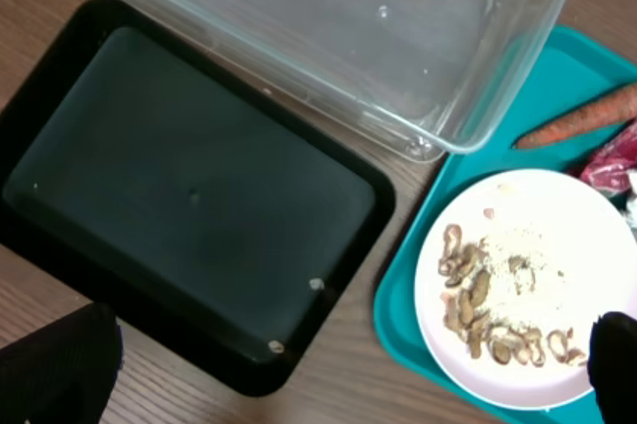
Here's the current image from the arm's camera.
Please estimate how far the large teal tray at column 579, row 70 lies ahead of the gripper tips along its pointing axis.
33.8 centimeters

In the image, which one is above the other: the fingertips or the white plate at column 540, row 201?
the white plate at column 540, row 201

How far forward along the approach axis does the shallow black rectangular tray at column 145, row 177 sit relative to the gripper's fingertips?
26.4 centimeters

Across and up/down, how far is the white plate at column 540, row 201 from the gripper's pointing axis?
14.9 centimeters right / 13.7 centimeters down

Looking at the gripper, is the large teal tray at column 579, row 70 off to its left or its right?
right

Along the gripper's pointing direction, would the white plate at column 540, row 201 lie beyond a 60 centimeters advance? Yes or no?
no

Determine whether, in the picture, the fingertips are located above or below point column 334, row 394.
above

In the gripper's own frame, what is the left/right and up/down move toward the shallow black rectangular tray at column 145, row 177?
16.3 centimeters left / 11.0 centimeters down

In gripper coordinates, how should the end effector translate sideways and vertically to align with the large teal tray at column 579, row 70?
18.9 centimeters right / 4.6 centimeters down

